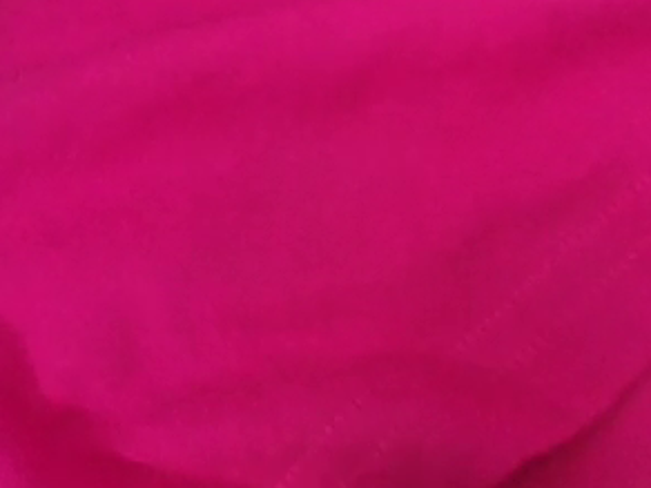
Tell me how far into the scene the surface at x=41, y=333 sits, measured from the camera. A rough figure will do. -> 5 inches
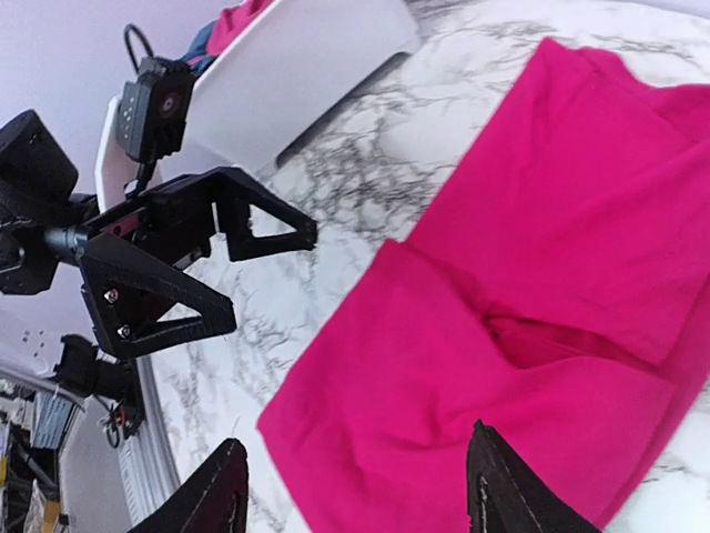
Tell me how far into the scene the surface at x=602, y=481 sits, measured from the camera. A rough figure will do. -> 5 inches
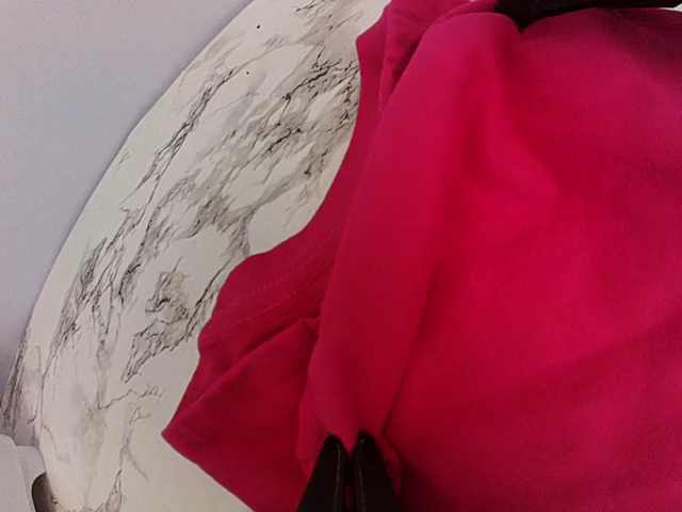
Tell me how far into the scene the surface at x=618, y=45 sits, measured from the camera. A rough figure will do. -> 4 inches
